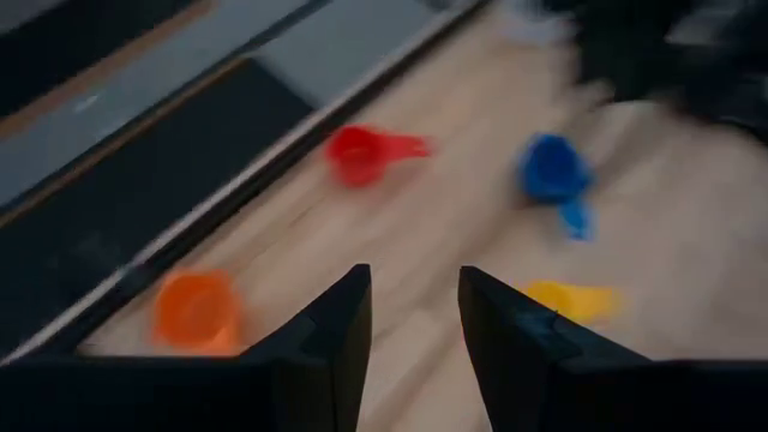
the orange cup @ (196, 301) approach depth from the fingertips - 12 in
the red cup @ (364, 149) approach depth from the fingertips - 17 in
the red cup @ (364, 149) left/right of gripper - left
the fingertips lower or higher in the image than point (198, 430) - higher
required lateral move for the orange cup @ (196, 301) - left
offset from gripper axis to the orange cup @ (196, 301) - 9 in left and 8 in down
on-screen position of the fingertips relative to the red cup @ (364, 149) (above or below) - below
